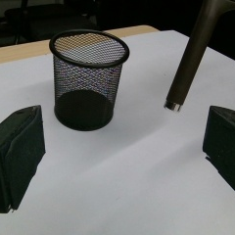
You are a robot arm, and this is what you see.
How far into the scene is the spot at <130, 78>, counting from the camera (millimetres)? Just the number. 383
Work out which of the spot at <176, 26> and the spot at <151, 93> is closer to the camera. spot at <151, 93>
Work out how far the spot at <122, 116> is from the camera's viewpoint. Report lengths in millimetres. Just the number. 304
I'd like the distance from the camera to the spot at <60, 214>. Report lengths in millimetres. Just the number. 191
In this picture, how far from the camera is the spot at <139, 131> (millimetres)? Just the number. 288
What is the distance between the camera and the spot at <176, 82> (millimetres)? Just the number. 220
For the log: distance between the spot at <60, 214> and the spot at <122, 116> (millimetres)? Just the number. 157
